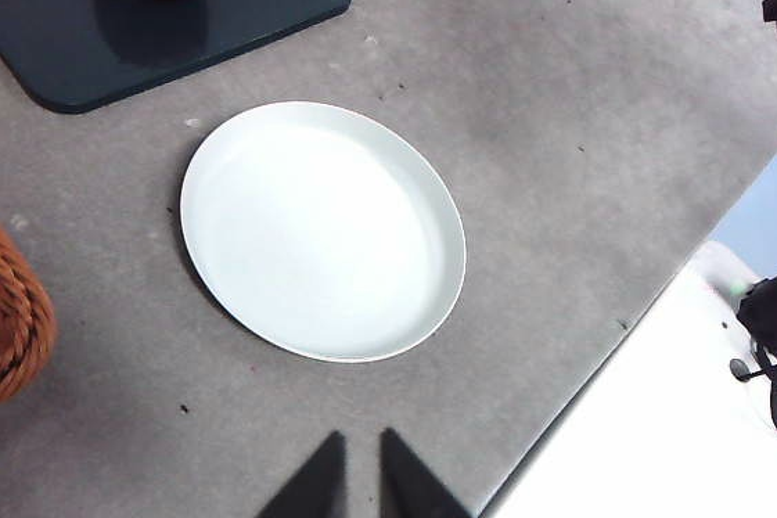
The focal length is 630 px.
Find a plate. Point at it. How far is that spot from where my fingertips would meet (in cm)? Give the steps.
Where the fingertips would meet: pixel (368, 448), depth: about 12.3 cm
Plate: pixel (323, 233), depth: about 41.0 cm
Ahead = object depth - fingertip depth = 41.0 - 12.3 = 28.7 cm
Right of the fingertips: about -2.7 cm
Down from the fingertips: about -7.1 cm
Total distance = sqrt(ahead^2 + right^2 + down^2) = sqrt(28.7^2 + (-2.7)^2 + (-7.1)^2) = 29.7 cm
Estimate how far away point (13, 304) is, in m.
0.267
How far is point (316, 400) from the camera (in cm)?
36.5
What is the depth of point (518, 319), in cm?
44.3
